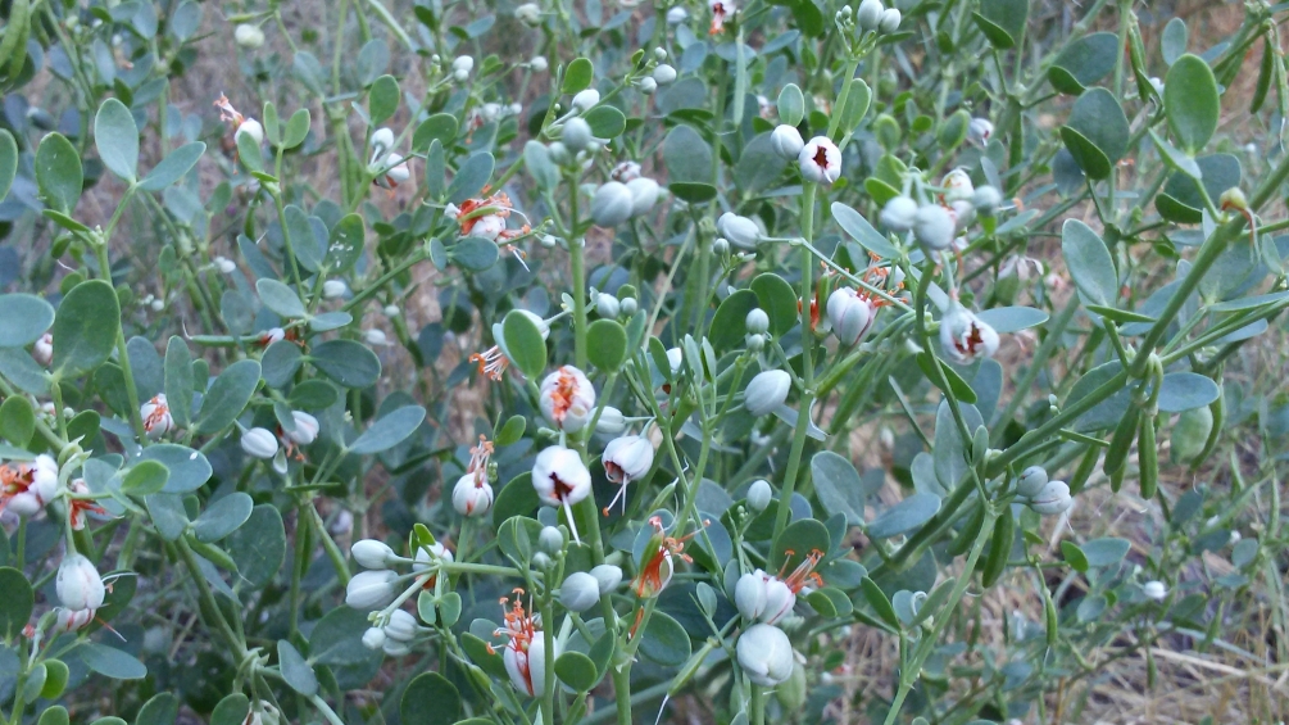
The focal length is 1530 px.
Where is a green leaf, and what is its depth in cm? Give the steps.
Location: (1192, 102)
Edge pixels: (1188, 53), (1194, 155)
Apparent span = √((1194 - 1188)² + (155 - 53)²) = 102 px
True span ≈ 2.7 cm
Depth = focal length × true span / apparent span = 1530 × 2.7 / 102 = 40.5 cm
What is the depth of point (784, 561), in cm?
51.2
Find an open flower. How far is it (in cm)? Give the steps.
Location: (626, 463)
Edge pixels: (607, 515), (636, 436)
Apparent span = √((636 - 607)² + (515 - 436)²) = 84 px
True span ≈ 2.4 cm
Depth = focal length × true span / apparent span = 1530 × 2.4 / 84 = 43.7 cm
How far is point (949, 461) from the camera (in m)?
0.54
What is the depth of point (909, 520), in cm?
52.3
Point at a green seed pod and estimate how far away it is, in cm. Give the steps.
Location: (1147, 458)
Edge pixels: (1145, 416), (1148, 499)
Apparent span = √((1148 - 1145)² + (499 - 416)²) = 83 px
True span ≈ 2.5 cm
Depth = focal length × true span / apparent span = 1530 × 2.5 / 83 = 46.1 cm
